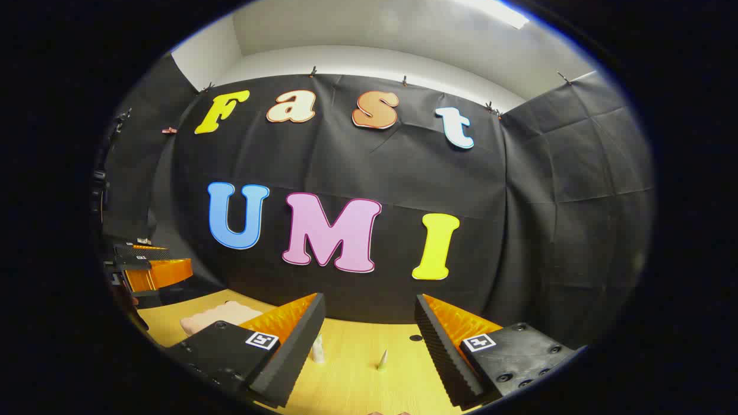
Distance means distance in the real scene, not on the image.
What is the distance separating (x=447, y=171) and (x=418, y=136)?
19.6cm

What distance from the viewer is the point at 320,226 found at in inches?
24.71

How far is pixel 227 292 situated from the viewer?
22.61 inches

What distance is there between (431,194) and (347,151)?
357mm

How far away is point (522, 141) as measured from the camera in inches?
23.72

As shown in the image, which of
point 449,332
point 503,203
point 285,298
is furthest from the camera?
point 503,203

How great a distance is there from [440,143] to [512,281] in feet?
2.37

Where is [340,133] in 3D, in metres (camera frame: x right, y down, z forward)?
(-0.107, -0.317, 0.661)

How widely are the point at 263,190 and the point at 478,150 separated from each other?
89.8 centimetres

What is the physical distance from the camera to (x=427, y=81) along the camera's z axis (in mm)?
779

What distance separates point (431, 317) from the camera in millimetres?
96

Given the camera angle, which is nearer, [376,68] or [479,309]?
[479,309]

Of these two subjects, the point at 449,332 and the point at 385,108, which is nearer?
the point at 449,332

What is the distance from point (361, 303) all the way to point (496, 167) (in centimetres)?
85.8

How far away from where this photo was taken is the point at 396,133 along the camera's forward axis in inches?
26.87

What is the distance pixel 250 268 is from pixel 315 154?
21.85 inches

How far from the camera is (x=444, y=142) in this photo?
2.275 feet

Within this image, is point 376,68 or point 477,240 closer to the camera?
point 477,240

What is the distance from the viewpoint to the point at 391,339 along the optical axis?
55.5cm

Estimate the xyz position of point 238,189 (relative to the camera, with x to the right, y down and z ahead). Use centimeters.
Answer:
(-51.1, -8.4, 61.3)

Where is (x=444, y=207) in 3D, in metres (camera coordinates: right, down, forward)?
(0.282, -0.001, 0.665)

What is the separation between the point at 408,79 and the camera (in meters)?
0.77

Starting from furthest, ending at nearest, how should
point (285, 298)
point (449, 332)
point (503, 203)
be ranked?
point (503, 203)
point (285, 298)
point (449, 332)
